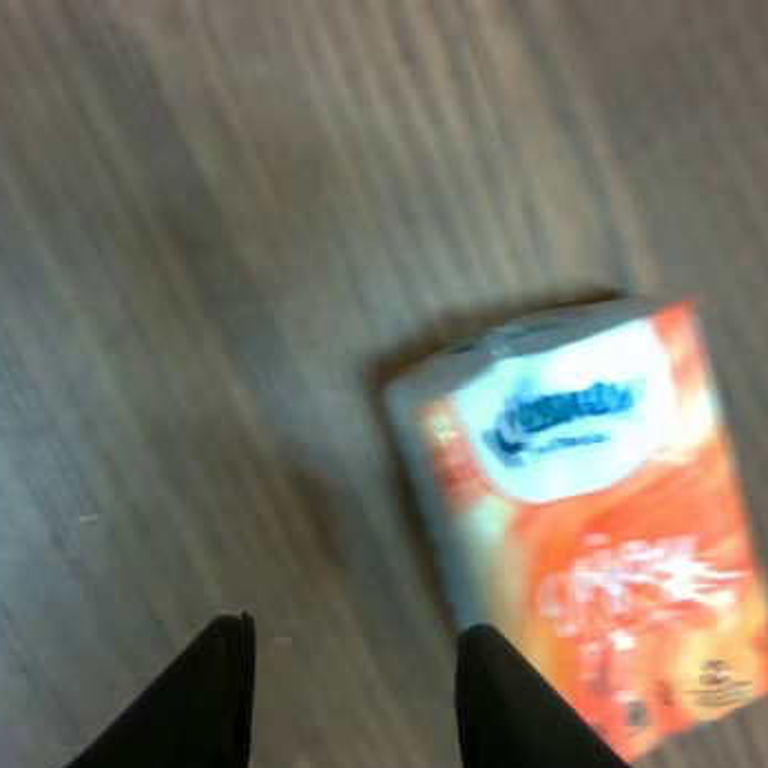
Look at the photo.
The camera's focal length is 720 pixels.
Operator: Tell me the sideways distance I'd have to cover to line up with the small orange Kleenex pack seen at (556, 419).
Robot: 1.2 inches right
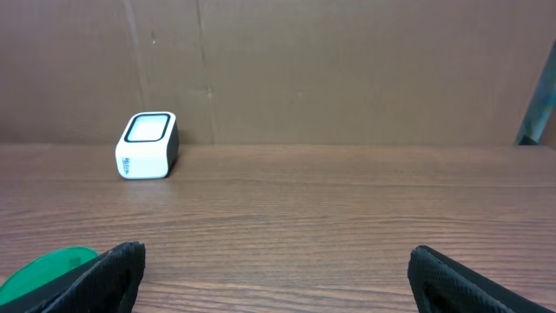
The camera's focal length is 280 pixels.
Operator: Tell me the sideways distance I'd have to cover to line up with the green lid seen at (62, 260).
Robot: 6.8 inches left
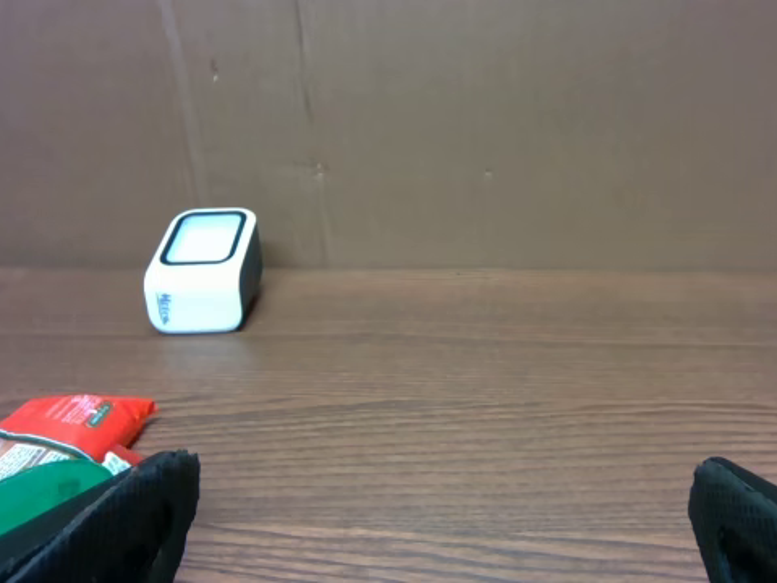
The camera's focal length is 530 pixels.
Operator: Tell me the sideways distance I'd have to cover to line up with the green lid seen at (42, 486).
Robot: 6.9 inches left
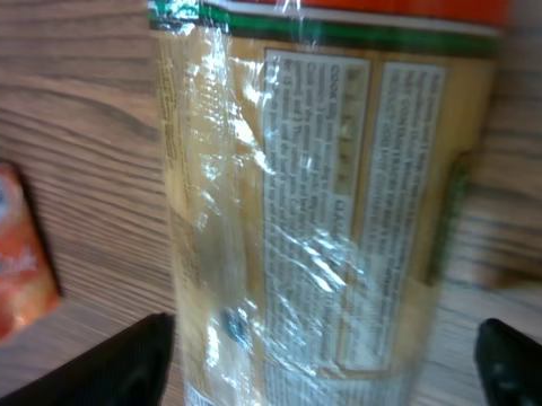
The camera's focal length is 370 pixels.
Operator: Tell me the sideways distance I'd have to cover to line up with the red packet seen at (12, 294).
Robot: 5.5 inches left
